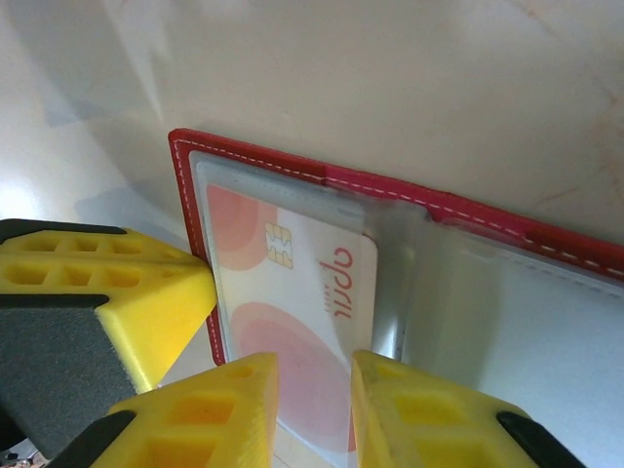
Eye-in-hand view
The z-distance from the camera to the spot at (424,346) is 0.085 meters.
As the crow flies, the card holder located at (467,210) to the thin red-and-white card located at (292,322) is 0.056 meters.
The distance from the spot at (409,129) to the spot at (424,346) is 0.047 meters.
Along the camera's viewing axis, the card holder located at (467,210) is 0.069 meters out.
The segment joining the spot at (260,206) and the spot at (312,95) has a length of 0.029 meters.
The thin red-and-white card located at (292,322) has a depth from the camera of 0.104 meters.
